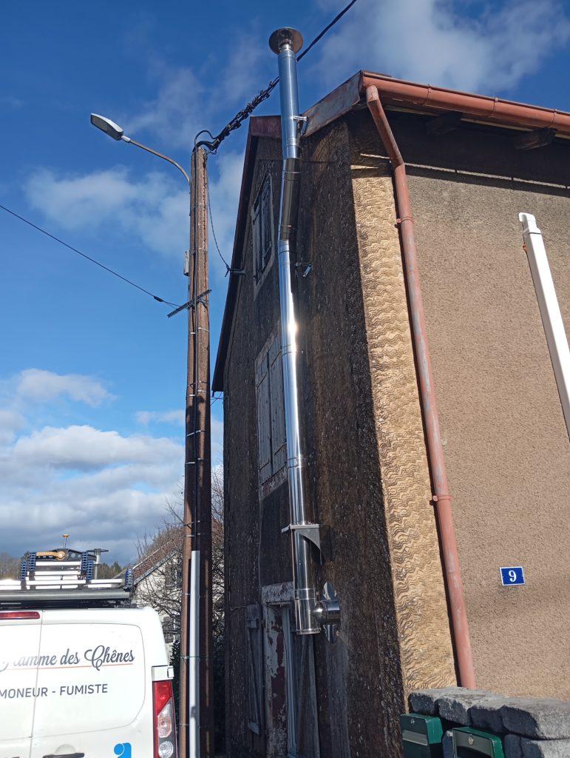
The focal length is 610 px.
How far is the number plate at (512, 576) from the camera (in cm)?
361.8
